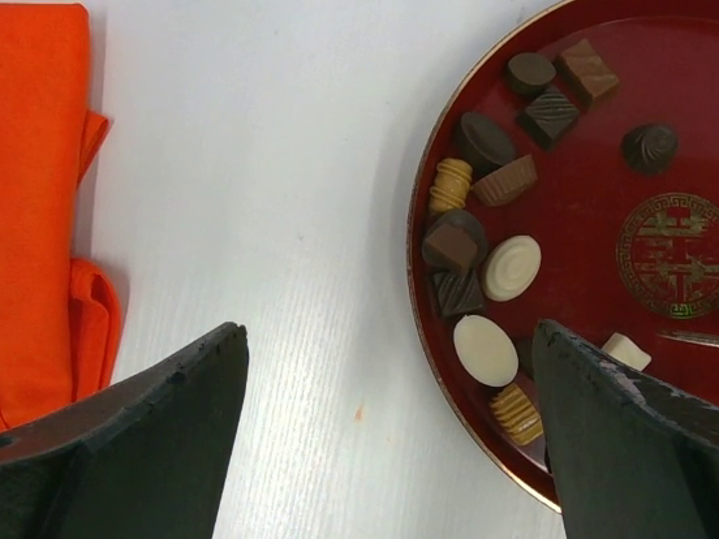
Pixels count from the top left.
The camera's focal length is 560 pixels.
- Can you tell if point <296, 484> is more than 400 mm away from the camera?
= Nope.
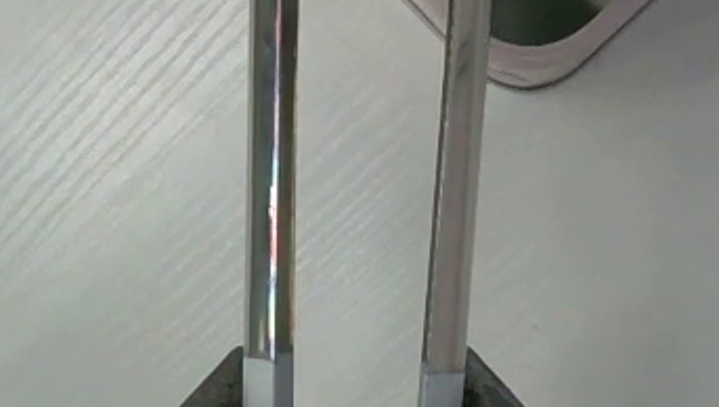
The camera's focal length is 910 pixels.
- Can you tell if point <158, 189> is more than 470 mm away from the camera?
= Nope.
